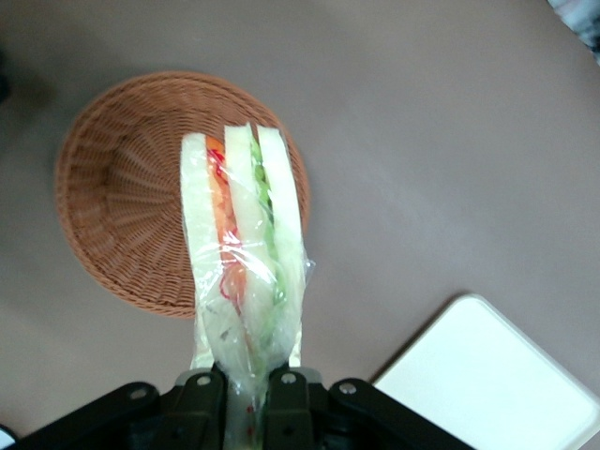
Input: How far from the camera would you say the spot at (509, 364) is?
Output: 58.0 centimetres.
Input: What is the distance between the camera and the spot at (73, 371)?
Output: 52.8 centimetres.
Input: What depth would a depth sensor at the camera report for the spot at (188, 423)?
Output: 8.8 centimetres.
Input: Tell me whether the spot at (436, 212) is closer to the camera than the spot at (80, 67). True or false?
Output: False.
